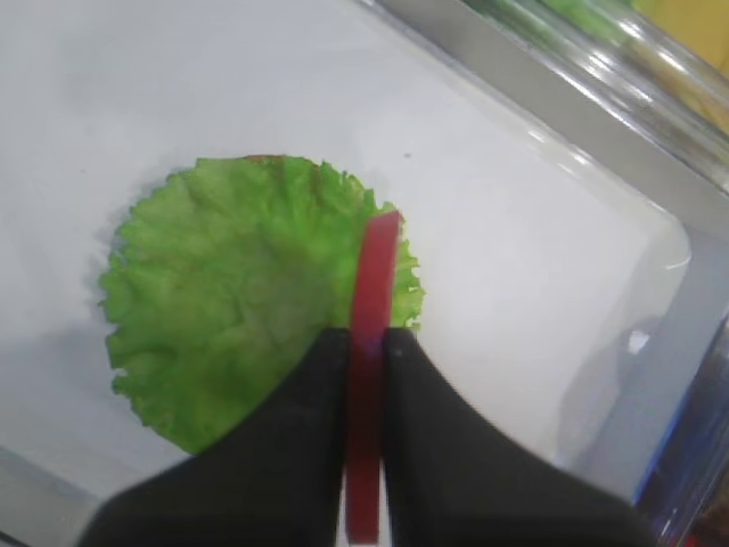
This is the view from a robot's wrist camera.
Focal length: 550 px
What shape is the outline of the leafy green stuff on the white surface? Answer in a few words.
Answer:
Roughly round with ruffled edges
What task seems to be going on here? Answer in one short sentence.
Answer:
The gripper seems to be placing or picking up a piece of lettuce, perhaps to prepare food.
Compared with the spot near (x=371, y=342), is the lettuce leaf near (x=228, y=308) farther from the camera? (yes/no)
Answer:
yes
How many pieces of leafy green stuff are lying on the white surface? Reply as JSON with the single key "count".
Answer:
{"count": 1}
